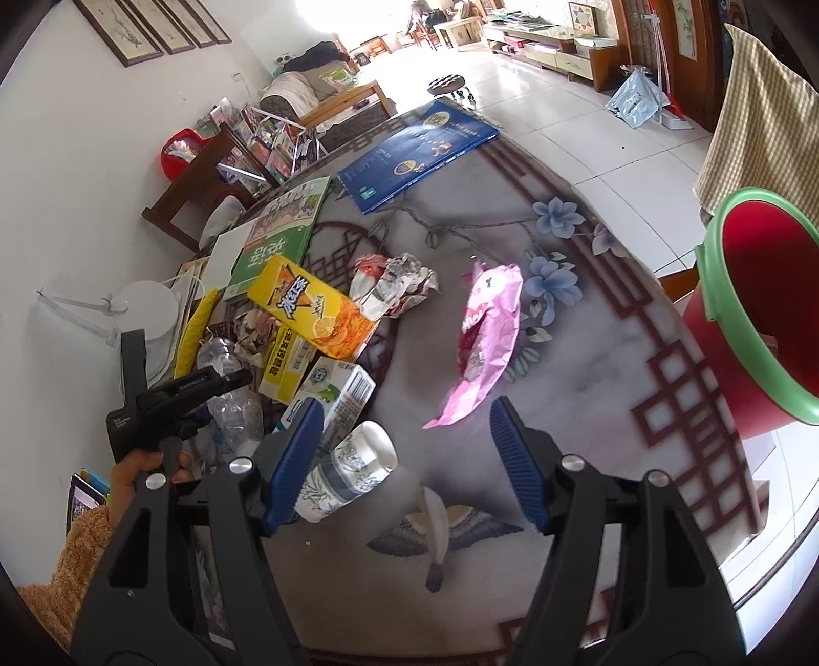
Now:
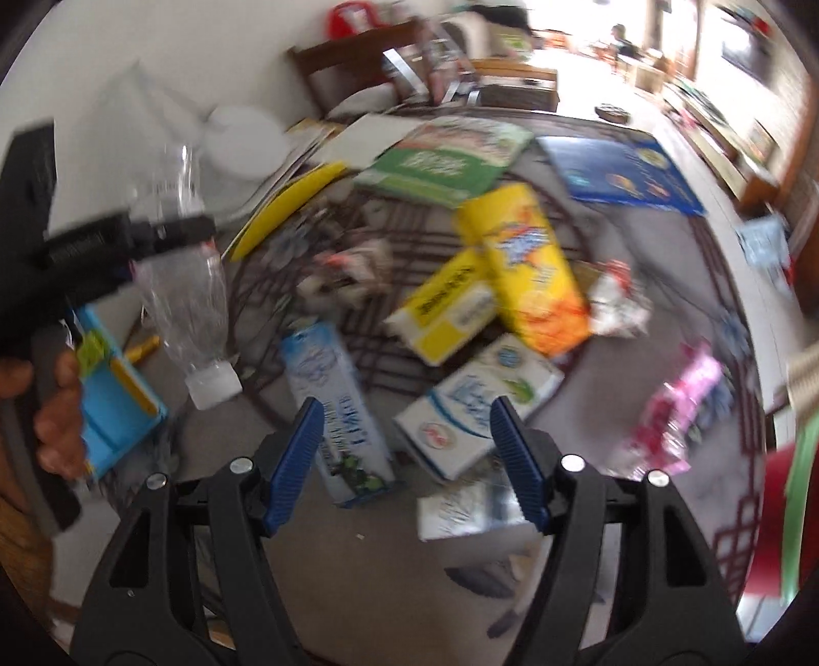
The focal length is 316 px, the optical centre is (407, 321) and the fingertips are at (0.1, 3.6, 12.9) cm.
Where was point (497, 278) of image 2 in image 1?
[289, 328]
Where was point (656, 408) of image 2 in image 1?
[459, 343]
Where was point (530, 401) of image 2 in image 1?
[337, 398]
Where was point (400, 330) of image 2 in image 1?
[265, 394]
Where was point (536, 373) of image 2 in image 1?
[338, 375]
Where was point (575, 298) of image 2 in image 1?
[350, 304]
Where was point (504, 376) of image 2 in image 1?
[317, 389]
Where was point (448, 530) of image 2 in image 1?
[318, 507]
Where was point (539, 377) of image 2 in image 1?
[341, 377]
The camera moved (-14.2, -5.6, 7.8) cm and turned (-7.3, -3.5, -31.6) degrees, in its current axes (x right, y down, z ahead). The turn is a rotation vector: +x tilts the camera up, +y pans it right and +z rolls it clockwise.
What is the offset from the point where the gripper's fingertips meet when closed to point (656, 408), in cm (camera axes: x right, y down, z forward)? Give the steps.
Match in image 1: (459, 343)
Lens distortion: too large to triangulate
Depth ≈ 18.8 cm
Right of the camera ≈ 20.0 cm
Down from the camera ≈ 7.0 cm
Offset = (right, down, depth) − fingertips = (20.0, 7.0, 18.8) − (0.1, 3.6, 12.9) = (19.9, 3.4, 5.9) cm
Would the fingertips close on that exact spot? no
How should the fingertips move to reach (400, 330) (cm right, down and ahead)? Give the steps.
Match in image 1: (265, 394)
Lens distortion: too large to triangulate
Depth ≈ 25.7 cm
Right of the camera = (x − centre x) × depth / focal length = (400 − 407) × 25.7 / 316 = -0.6 cm
Down from the camera = (y − centre y) × depth / focal length = (330 − 321) × 25.7 / 316 = 0.7 cm
Offset = (right, down, depth) − fingertips = (-0.6, 0.7, 25.7) − (0.1, 3.6, 12.9) = (-0.7, -2.9, 12.8) cm
Would the fingertips close on that exact spot? no
